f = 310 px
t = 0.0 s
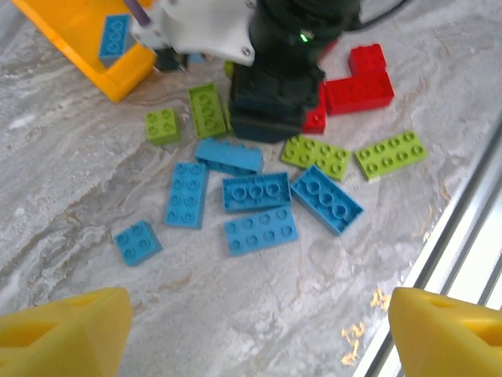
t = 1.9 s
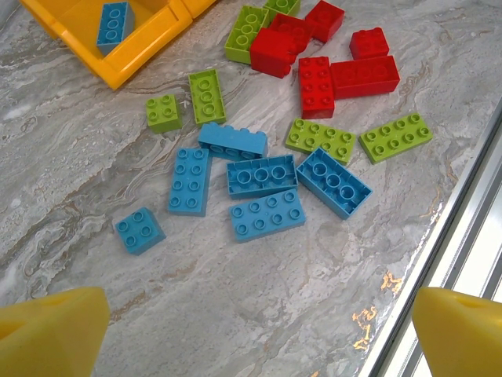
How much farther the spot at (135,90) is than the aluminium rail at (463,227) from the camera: 3.0 inches.
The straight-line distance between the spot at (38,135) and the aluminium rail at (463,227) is 17.7 inches.
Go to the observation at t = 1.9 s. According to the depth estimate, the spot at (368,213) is 11.3 inches from the camera.
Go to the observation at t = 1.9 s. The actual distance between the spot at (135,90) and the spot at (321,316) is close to 12.2 inches.
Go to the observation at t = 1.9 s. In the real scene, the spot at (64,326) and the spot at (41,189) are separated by 12.1 inches, point to point.
